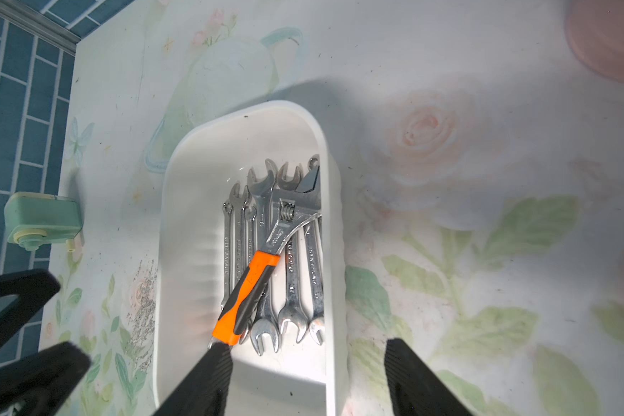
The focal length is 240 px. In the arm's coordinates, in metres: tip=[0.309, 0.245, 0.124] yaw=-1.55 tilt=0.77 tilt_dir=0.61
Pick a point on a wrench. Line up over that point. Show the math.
Wrench: pixel (292, 314)
Spot straight below the gripper: (368, 299)
Error right in the picture ≈ -0.067 m
Error up in the picture ≈ -0.019 m
Picture right, in the arm's axes = (cos(yaw), sin(yaw)) = (cos(-1.55), sin(-1.55)) = (0.021, -1.000)
Picture up, in the arm's axes = (-sin(yaw), cos(yaw)) = (1.000, 0.021)
Move = error right · picture right + error up · picture up = -0.067 · (0.021, -1.000) + (-0.019) · (1.000, 0.021) = (-0.020, 0.067) m
New position = tip + move = (0.309, 0.245) + (-0.020, 0.067) = (0.289, 0.312) m
Distance to move = √((-0.020)² + 0.067²) = 0.070 m
Lined up already (within 0.02 m)? 0.070 ≥ 0.02, so no
